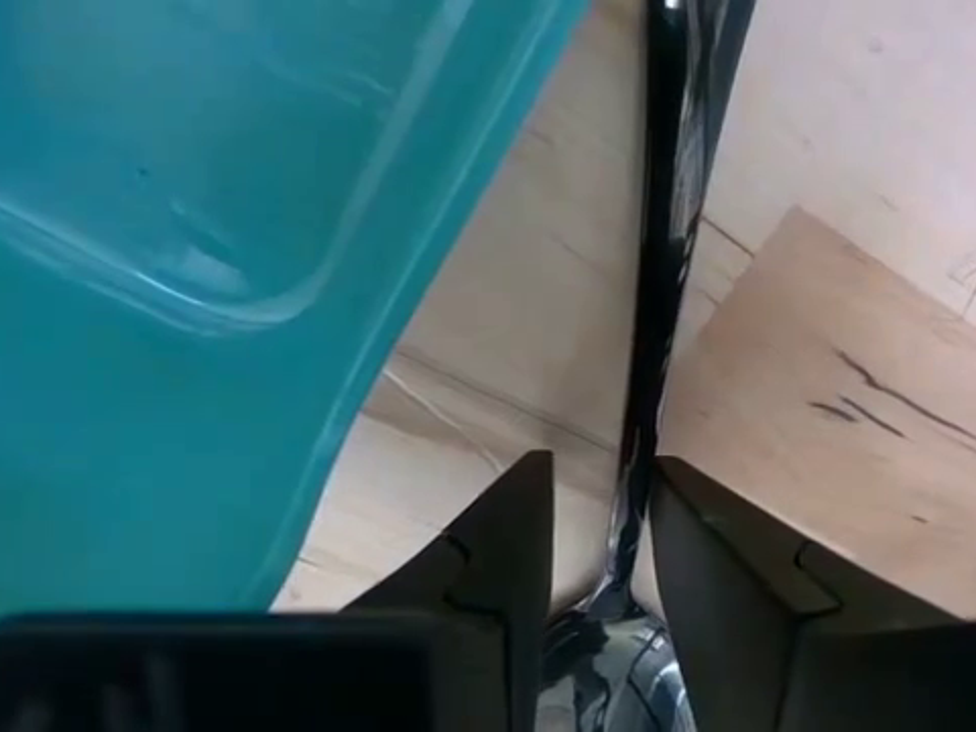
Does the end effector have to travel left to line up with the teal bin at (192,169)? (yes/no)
Yes.
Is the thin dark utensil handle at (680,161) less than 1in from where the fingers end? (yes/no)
No.
